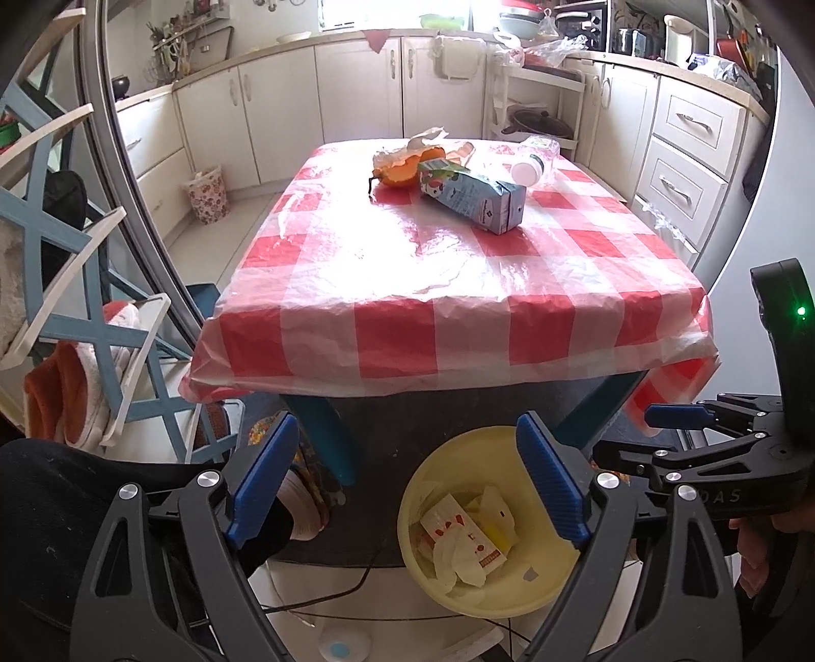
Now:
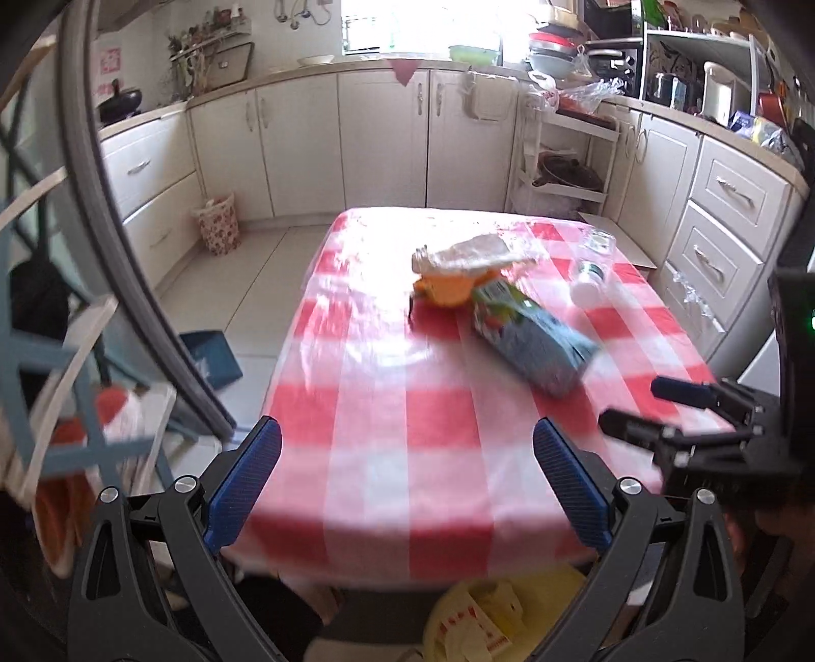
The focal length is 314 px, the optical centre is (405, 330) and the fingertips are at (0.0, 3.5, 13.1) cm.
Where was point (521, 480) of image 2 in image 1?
[460, 274]
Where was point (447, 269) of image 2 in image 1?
[398, 155]
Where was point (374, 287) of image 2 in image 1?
[342, 183]
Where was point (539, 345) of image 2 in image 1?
[472, 189]
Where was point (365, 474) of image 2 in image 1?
[322, 275]
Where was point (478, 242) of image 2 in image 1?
[425, 136]
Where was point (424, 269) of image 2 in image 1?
[381, 159]
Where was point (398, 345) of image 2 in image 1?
[358, 210]
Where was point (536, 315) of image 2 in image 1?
[469, 173]
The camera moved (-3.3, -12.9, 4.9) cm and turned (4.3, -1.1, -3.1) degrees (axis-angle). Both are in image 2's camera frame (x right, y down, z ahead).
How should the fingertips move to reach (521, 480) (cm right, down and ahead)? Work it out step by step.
In image 1: (460, 274)
Lens distortion: too large to triangulate
Depth by eye ≈ 19.4 cm
Right of the camera ≈ 8.3 cm
Down from the camera ≈ 10.6 cm
From the fingertips = (right, down, depth) − fingertips = (8.3, 10.6, 19.4) − (0.0, 3.5, 13.1) = (8.3, 7.1, 6.3) cm
Would closing now pinch that exact spot? no
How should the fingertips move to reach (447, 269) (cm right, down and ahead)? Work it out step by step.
In image 1: (398, 155)
Lens distortion: too large to triangulate
Depth by eye ≈ 30.9 cm
Right of the camera ≈ 4.2 cm
Down from the camera ≈ -6.2 cm
From the fingertips = (right, down, depth) − fingertips = (4.2, -6.2, 30.9) − (0.0, 3.5, 13.1) = (4.2, -9.7, 17.8) cm
Would closing now pinch that exact spot? no
